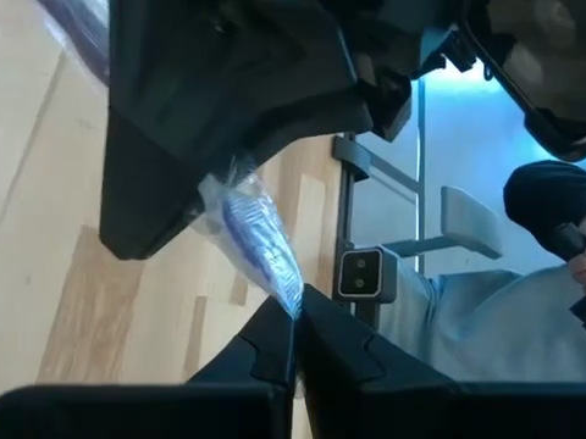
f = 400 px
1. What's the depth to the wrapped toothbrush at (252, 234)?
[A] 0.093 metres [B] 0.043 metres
[A]
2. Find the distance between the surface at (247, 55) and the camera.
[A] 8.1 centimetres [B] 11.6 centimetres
[A]
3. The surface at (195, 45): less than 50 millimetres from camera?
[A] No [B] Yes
[A]
